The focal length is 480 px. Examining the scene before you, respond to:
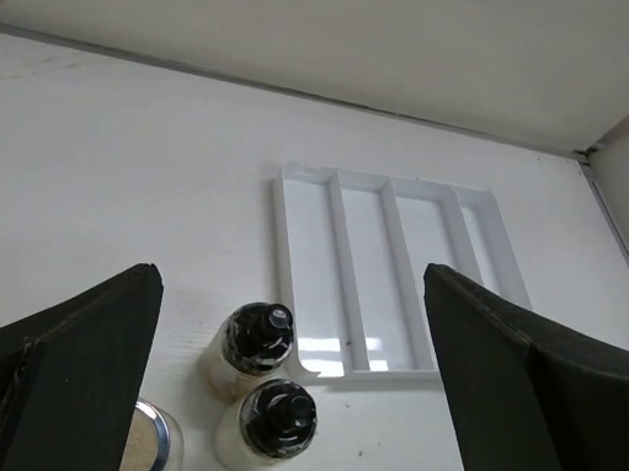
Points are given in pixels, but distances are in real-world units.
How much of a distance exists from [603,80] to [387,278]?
54.2 centimetres

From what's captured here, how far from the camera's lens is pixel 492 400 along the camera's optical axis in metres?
0.096

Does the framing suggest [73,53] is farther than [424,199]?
No

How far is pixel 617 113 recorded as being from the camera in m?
0.881

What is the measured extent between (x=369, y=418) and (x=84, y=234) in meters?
0.352

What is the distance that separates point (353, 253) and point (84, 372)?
515mm

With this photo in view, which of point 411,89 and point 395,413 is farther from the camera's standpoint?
point 411,89

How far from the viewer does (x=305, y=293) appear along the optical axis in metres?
0.552

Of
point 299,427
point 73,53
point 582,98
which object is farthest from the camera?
point 582,98

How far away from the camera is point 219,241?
0.544 m

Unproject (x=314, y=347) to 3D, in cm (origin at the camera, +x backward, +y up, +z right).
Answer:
(-52.3, -12.0, 0.0)

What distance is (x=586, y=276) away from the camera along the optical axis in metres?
0.765

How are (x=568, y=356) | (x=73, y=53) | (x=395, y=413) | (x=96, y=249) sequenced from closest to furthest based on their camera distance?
(x=568, y=356), (x=96, y=249), (x=395, y=413), (x=73, y=53)

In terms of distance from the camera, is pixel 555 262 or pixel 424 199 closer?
pixel 424 199

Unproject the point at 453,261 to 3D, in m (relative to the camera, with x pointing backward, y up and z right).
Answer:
(-0.662, -0.035, 0.190)

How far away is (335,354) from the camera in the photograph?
528 millimetres

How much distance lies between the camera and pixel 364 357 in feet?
1.707

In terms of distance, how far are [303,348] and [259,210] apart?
0.174m

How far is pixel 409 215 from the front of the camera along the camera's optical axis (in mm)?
673

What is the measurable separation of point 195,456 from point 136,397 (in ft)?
1.125

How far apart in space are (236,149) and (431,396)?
38.1 cm

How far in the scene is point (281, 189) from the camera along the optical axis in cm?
59.2

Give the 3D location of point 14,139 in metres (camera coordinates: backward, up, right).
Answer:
(-0.508, 0.103, -0.324)
